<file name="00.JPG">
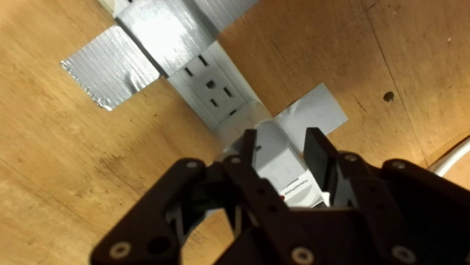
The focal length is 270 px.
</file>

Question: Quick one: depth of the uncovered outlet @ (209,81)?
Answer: ~7.5 inches

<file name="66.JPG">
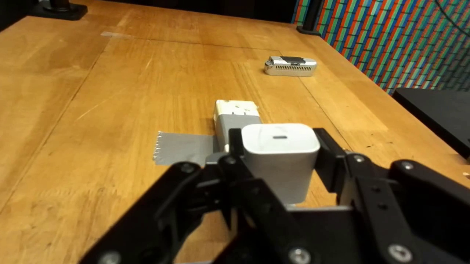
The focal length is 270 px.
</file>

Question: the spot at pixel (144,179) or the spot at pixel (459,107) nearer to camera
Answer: The spot at pixel (144,179)

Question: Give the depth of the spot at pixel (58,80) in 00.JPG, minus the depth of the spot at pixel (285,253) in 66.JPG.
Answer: 5.3 inches

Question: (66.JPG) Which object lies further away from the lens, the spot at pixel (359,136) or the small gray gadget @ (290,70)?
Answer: The small gray gadget @ (290,70)

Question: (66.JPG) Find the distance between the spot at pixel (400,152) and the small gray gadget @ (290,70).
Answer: ~8.0 inches

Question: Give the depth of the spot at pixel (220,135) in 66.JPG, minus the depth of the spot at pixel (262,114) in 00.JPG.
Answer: 2.1 inches

